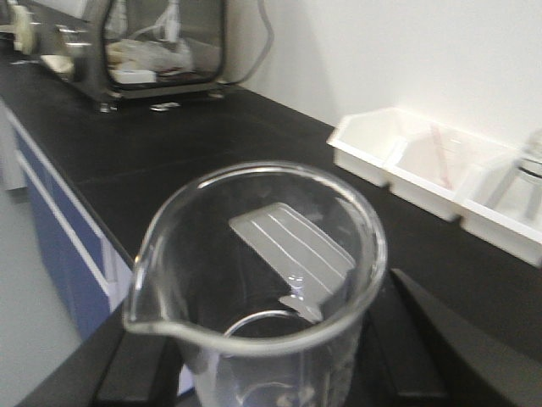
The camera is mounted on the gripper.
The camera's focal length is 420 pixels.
Q1. the depth at the surface at column 376, row 194, in inches? Answer in a sentence.
A1. The estimated depth of the surface at column 376, row 194 from the camera is 35.9 in.

Q2. How far does the camera sit from the surface at column 40, row 210, in inches? Answer in a sentence.
A2. In this image, the depth of the surface at column 40, row 210 is roughly 49.9 in.

Q3. For this image, determine the depth of the surface at column 251, row 83. Give it in inches. Answer in a sentence.
A3. The distance between the lens and the surface at column 251, row 83 is 59.6 in.

Q4. The surface at column 91, row 194 and the surface at column 197, row 247: which one is nearer to the camera? Answer in a sentence.
A4. Between the surface at column 197, row 247 and the surface at column 91, row 194, the nearer to the camera turns out to be the surface at column 197, row 247.

Q5. Need depth of the surface at column 451, row 71 from the camera. Give it in inches. Answer in a sentence.
A5. The surface at column 451, row 71 sits 37.7 in from the camera.

